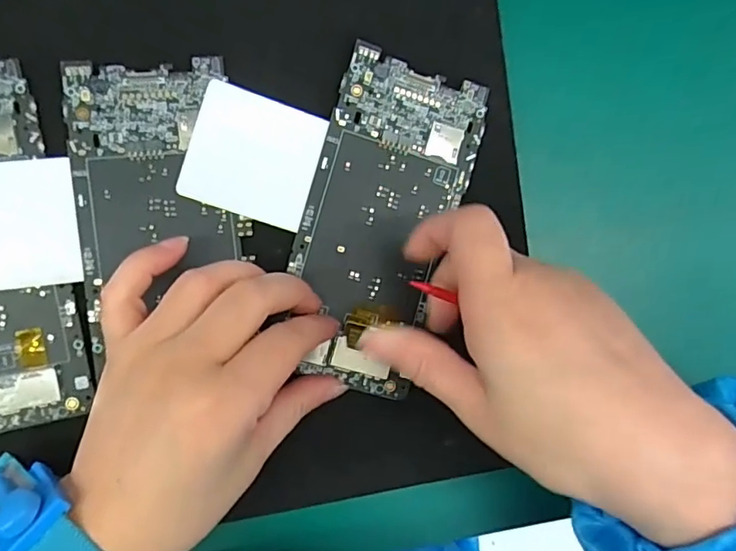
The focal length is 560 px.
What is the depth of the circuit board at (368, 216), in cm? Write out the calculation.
Opposite edges: (422, 74), (334, 376)
Real span ~ 15.0 cm
Span in the image = sqrt((422 - 334)**2 + (376 - 74)**2) = 315 px
Depth = focal length * real span / span in the image = 560 * 15.0 / 315 = 26.7 cm
